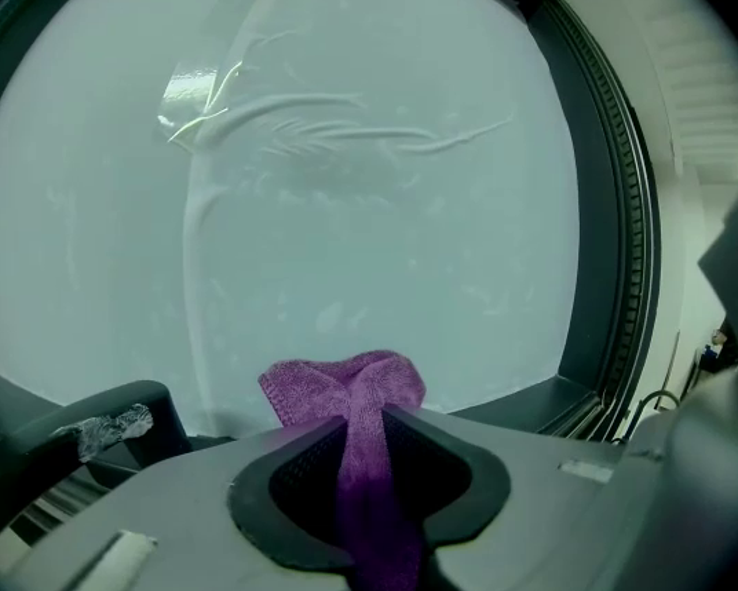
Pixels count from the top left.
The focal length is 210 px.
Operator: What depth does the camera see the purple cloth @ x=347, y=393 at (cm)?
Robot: 10.3 centimetres
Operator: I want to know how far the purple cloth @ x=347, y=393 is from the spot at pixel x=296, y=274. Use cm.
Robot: 6.8 centimetres
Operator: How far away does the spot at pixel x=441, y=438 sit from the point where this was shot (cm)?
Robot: 6.7 centimetres
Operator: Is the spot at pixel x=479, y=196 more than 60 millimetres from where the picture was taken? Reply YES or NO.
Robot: YES
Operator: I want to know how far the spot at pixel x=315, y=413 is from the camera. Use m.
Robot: 0.096 metres
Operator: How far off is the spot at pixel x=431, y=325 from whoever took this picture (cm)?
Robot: 13.3 centimetres
